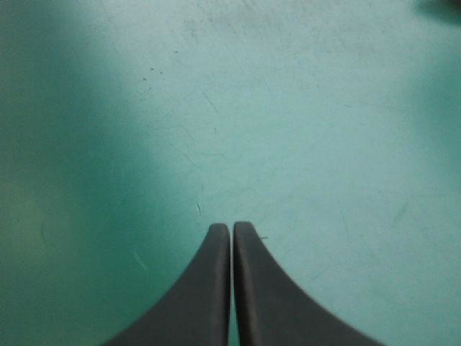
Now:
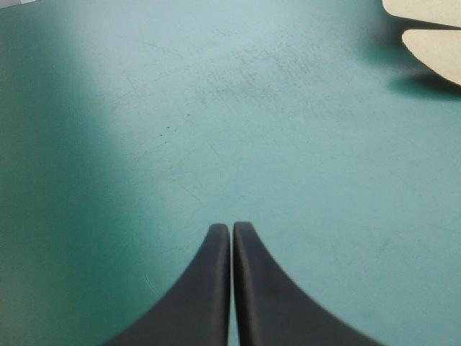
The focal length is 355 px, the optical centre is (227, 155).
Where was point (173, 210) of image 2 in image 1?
[162, 172]
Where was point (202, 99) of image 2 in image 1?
[191, 31]
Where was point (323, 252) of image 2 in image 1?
[331, 222]
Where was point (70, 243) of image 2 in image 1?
[48, 212]
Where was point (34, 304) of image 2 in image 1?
[14, 282]
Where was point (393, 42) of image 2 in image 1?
out of view
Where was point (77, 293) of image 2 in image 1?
[59, 269]
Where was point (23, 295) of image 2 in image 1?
[1, 273]
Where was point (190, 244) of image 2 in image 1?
[182, 213]
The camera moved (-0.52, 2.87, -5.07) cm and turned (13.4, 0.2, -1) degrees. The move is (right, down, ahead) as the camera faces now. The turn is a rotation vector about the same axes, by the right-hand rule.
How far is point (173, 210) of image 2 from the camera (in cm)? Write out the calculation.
Match in image 1: (162, 172)
Lens distortion: small
Corrected for the turn = (162, 172) rotated by (-13.4, -0.2, 1) degrees = (157, 257)
Parallax in y = 257 - 210 = 47 px
Pixels from centre = 257 - 155 = 102 px
Depth = (focal length * move down - pixels from centre * move ahead) / parallax = (355 * 2.87 - 102 * (-5.07)) / 47 = (1018.85 - (-517.14)) / 47 = 1535.99 / 47 = 32.7 cm
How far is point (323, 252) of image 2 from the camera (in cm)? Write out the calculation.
Match in image 1: (331, 222)
Lens distortion: small
Corrected for the turn = (331, 222) rotated by (-13.4, -0.2, 1) degrees = (336, 316)
Parallax in y = 316 - 252 = 64 px
Pixels from centre = 316 - 155 = 161 px
Depth = (focal length * move down - pixels from centre * move ahead) / parallax = (355 * 2.87 - 161 * (-5.07)) / 64 = (1018.85 - (-816.27)) / 64 = 1835.12 / 64 = 28.7 cm
